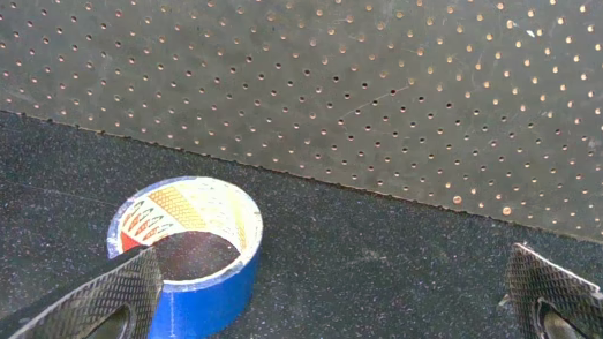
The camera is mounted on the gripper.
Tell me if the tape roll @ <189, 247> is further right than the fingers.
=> No
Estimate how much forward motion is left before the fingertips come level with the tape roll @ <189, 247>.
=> About 11.4 cm
